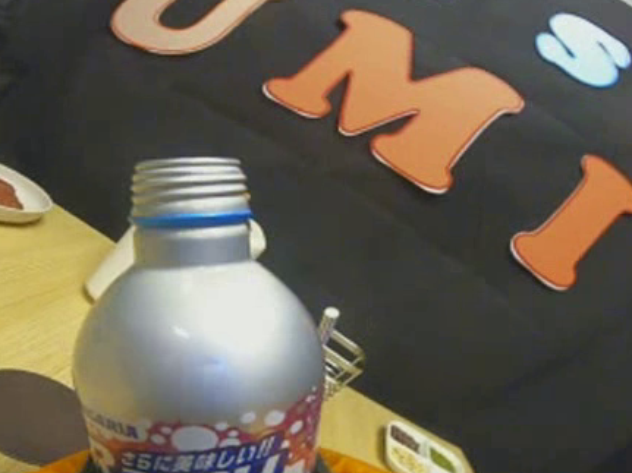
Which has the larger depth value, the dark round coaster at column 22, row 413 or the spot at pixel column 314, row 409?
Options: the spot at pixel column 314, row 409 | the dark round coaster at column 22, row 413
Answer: the dark round coaster at column 22, row 413
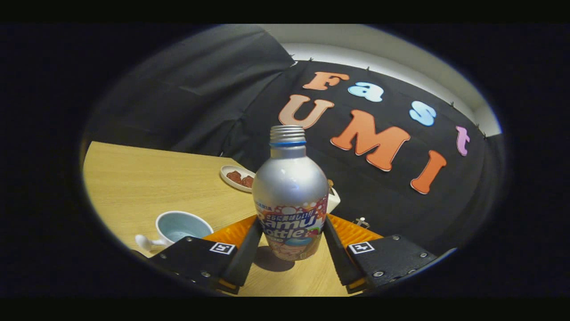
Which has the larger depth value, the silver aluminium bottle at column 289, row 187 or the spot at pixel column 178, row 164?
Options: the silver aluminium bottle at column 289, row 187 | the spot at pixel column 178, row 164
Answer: the spot at pixel column 178, row 164
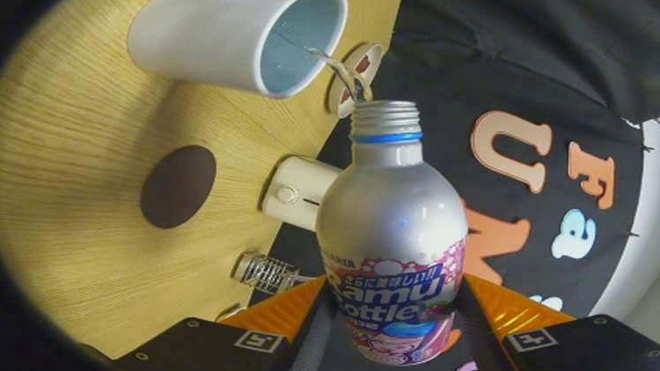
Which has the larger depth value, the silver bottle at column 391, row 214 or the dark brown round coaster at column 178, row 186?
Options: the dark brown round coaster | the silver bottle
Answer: the dark brown round coaster
